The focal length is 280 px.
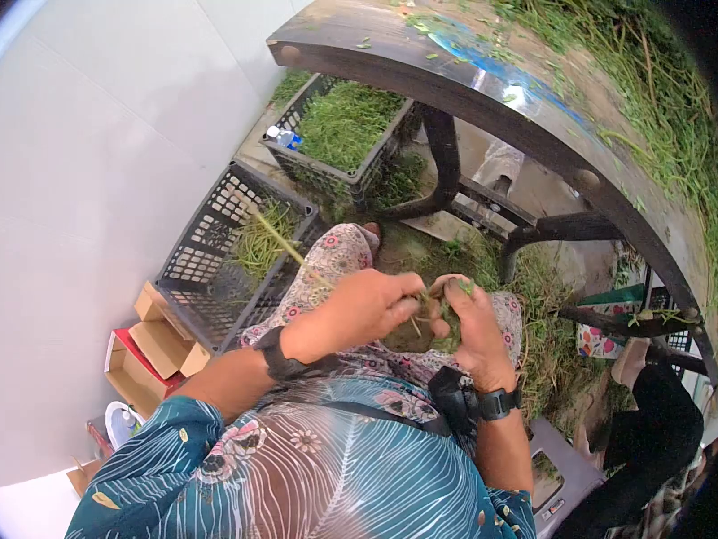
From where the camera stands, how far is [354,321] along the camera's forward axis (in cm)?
24.6

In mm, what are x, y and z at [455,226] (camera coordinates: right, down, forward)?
(340, -152, 920)

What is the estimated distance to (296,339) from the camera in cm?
24.6

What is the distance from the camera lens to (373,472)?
0.188 m

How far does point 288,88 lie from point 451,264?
41.02 inches

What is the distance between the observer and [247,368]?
244 mm

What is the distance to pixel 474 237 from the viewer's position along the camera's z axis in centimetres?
91.5

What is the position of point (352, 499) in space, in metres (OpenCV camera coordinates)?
(0.000, 0.173, 0.154)

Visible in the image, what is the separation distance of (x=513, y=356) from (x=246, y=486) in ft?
1.400

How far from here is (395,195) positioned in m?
0.945

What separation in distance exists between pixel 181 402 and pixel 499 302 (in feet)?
1.646

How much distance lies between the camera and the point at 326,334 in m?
0.245

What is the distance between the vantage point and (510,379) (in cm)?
25.6

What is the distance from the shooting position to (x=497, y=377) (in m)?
0.260

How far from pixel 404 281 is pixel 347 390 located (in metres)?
0.141

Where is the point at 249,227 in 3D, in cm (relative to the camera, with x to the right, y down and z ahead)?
(-40.6, -16.0, 96.4)

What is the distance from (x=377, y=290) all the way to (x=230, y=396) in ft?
0.601
